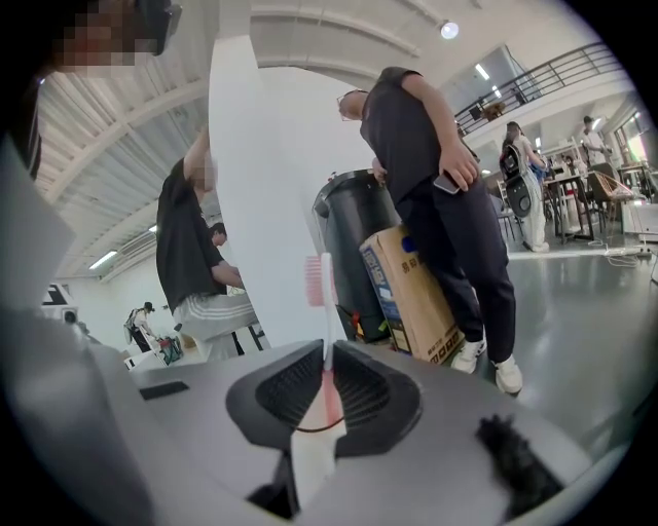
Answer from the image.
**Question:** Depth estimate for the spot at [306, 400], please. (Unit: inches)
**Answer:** It's roughly 3.4 in from the lens.

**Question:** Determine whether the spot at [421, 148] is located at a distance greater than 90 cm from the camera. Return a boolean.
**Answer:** False

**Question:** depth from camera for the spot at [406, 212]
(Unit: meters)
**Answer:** About 0.539 m from the camera.

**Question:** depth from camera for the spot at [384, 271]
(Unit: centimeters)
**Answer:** 58.8 cm or so.

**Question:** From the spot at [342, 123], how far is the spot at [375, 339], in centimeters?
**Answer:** It comes to 198.5 cm.

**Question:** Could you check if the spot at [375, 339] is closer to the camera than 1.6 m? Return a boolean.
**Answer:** True

